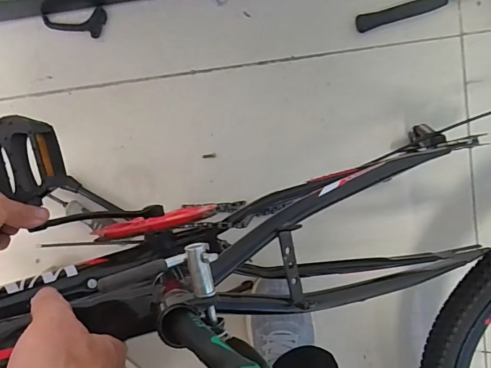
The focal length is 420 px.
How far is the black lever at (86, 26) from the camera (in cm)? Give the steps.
Opposite edges: (42, 21), (107, 18)
Actual span: about 10.3 cm
Span in pixels = sqrt((107 - 42)^2 + (21 - 18)^2) = 65 px
Distance from the camera = focal length * actual span / span in pixels = 420 * 10.3 / 65 = 66.6 cm
